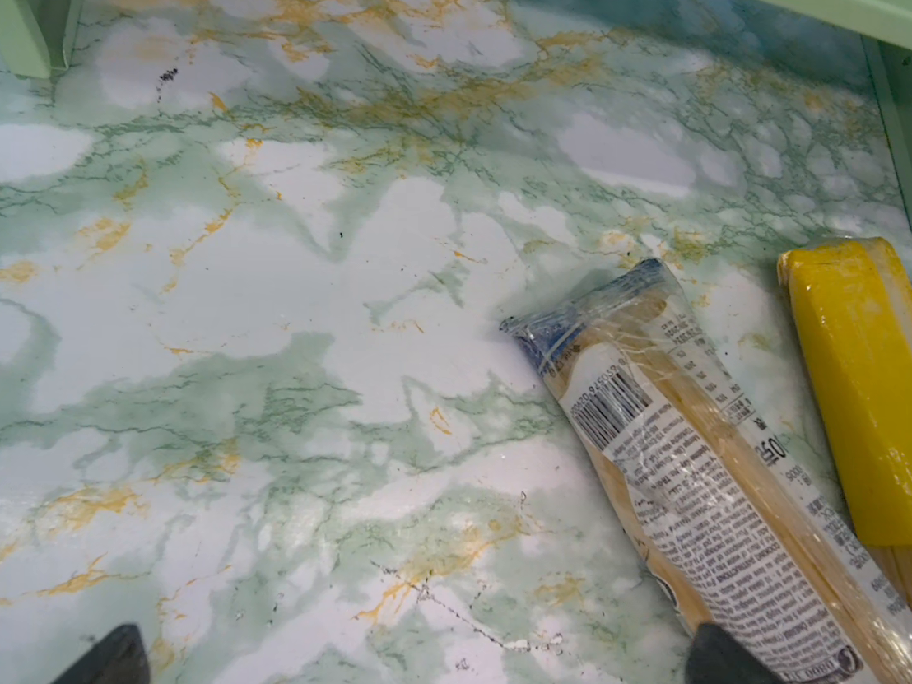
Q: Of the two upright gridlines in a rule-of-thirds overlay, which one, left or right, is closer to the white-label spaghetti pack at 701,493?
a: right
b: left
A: a
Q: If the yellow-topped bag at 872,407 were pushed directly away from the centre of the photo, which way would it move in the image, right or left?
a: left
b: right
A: b
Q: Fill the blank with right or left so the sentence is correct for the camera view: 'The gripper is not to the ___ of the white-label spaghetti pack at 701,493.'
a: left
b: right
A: b
